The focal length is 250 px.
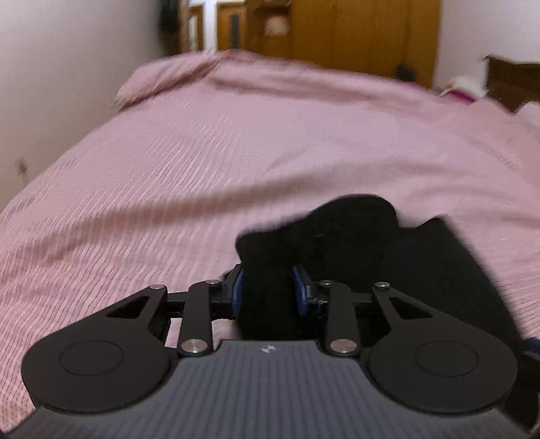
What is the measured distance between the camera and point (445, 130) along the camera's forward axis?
57.5 cm

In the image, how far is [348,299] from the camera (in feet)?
0.286

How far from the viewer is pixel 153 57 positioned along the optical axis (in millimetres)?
2107

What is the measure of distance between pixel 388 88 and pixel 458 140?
0.384 m

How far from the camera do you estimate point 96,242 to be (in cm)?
21.9

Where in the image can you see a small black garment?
(388,257)

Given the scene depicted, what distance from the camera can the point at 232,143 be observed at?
389mm

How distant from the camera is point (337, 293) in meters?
0.093

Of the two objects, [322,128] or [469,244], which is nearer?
[469,244]

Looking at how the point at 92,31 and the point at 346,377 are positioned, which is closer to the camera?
the point at 346,377

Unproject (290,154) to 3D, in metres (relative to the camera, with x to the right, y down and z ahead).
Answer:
(0.031, -0.084, 0.352)

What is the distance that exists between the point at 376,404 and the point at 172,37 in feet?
10.304

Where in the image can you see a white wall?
[51, 101]

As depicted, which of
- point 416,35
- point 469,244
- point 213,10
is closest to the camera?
point 469,244

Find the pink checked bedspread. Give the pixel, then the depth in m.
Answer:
[236, 152], 0.358 m

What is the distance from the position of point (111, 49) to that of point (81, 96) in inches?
21.20

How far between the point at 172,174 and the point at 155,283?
15.7 cm

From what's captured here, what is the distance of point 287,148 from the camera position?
14.70 inches

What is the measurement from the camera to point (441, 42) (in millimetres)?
1802

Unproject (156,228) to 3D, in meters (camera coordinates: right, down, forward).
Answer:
(-0.115, 0.014, 0.241)
